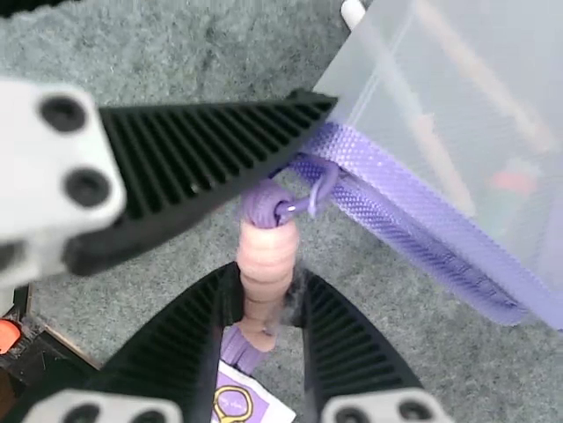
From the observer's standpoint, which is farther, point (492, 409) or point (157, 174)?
point (492, 409)

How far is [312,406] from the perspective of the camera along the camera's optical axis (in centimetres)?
8.1

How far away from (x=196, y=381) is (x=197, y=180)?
0.142ft

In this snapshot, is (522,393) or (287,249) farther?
(522,393)

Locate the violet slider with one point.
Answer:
[310,189]

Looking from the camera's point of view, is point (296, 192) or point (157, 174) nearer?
point (157, 174)

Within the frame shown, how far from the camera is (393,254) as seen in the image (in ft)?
0.816

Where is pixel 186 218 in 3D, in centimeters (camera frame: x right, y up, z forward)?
(-1.9, -0.1, 7.2)

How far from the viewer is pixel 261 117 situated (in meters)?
0.094

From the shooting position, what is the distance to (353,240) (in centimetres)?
24.7

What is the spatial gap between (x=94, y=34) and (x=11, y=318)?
18.7 centimetres

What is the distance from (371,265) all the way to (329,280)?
0.028 meters

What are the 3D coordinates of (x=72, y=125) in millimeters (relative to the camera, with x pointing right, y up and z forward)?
(-35, 14, 64)

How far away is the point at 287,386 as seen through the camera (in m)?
0.269

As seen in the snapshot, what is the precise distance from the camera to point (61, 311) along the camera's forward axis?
25.8cm

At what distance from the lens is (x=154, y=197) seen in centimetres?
6.9

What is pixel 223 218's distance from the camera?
0.244 meters

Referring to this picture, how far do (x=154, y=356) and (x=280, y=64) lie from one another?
180 millimetres
